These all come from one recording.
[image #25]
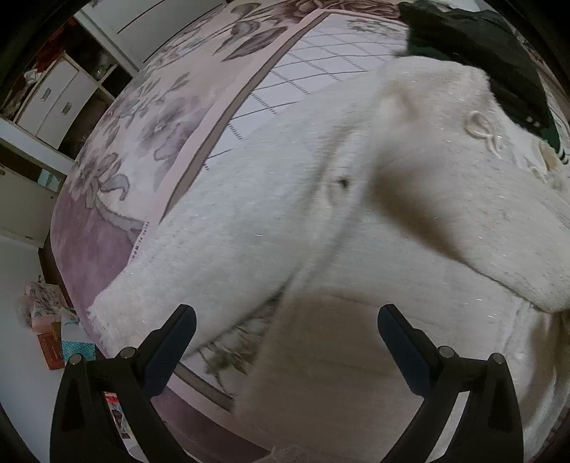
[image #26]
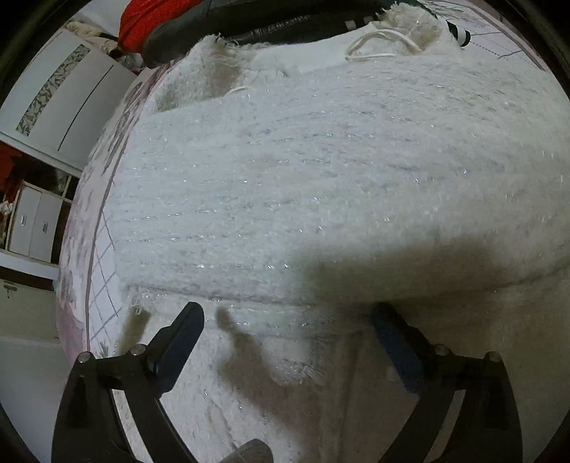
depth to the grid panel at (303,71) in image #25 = 11 inches
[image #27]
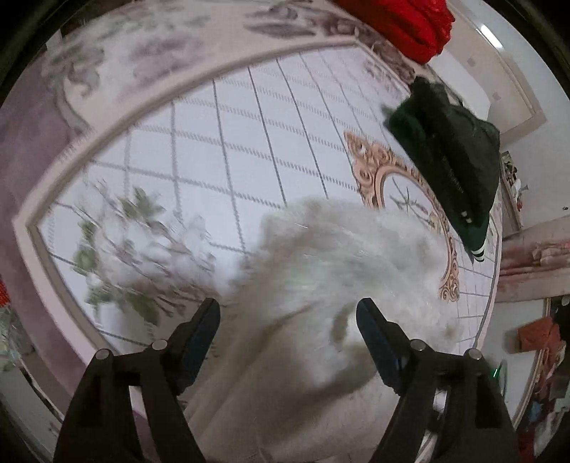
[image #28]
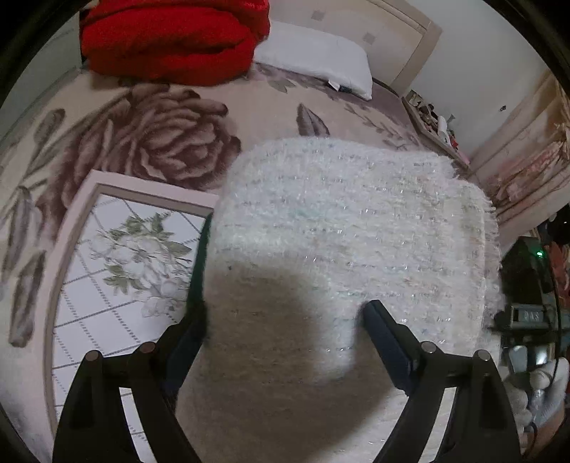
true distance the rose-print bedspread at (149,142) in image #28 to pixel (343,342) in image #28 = 16 inches
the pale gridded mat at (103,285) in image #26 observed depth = 11 inches
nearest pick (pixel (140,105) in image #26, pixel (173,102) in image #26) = pixel (173,102) in image #26
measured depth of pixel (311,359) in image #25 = 7 inches
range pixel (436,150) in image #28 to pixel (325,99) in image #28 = 29 inches
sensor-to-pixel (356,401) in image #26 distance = 4 inches
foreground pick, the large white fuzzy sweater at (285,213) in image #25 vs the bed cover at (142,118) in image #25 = the large white fuzzy sweater
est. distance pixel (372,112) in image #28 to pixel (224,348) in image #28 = 31 inches
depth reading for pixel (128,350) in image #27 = 6 inches
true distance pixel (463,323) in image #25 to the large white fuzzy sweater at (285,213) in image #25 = 9 inches
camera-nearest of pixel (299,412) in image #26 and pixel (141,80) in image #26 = pixel (299,412) in image #26
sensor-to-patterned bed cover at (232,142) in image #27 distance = 9 inches
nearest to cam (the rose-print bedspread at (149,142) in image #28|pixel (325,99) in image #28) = the rose-print bedspread at (149,142) in image #28
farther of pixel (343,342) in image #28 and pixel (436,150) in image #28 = pixel (436,150) in image #28
